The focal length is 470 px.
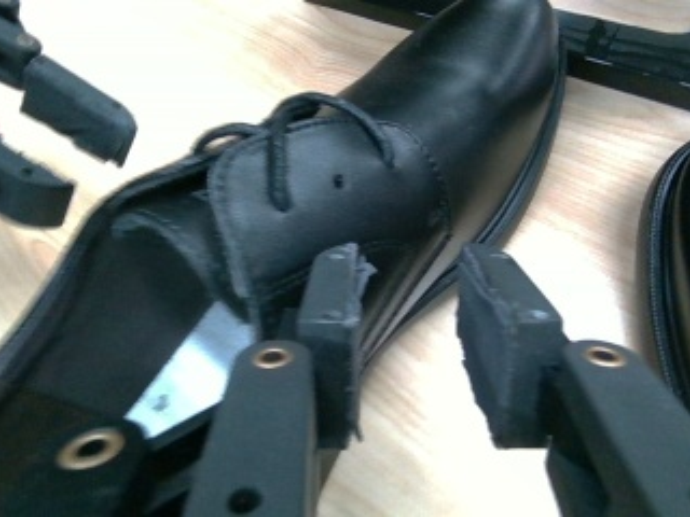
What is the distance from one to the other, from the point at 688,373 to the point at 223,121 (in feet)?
0.83

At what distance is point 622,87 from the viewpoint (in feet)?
0.70

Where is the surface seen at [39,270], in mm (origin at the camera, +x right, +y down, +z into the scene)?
(-166, 6, 264)

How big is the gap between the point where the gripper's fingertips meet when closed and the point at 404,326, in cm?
8.3

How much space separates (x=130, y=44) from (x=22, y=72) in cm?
19.4

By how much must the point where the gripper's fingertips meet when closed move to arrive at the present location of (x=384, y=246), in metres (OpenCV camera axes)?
(-0.005, -0.010, 0.014)

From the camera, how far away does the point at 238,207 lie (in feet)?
0.31

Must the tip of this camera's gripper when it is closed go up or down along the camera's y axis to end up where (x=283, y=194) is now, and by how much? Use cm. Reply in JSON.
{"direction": "up", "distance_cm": 2.0}

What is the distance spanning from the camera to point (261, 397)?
0.06m

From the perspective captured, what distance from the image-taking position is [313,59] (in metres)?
0.28

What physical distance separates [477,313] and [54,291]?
99 millimetres

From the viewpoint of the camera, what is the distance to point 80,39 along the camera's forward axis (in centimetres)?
36.4

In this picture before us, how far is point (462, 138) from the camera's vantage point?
0.15 m

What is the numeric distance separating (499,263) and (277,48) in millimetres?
255

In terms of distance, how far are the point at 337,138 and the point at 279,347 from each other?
65mm

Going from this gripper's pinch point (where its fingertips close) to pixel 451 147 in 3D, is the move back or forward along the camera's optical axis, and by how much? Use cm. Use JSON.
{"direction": "forward", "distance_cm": 3.6}

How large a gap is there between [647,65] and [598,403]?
0.681ft

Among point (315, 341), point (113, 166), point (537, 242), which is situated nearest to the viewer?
point (315, 341)

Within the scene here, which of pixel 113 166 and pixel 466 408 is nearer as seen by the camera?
pixel 466 408

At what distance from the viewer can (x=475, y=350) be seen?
8.8 cm

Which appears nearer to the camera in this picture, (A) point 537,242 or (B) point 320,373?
(B) point 320,373

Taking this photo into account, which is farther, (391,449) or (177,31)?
(177,31)

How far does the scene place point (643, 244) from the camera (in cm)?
15.8

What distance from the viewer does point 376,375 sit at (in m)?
0.19

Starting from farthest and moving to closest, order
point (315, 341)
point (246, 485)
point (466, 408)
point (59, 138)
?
point (59, 138)
point (466, 408)
point (315, 341)
point (246, 485)

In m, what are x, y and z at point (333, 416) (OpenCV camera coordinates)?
(-0.002, 0.026, 0.078)

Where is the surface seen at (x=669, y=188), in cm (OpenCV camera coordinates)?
(11.2, -2.4, 15.5)
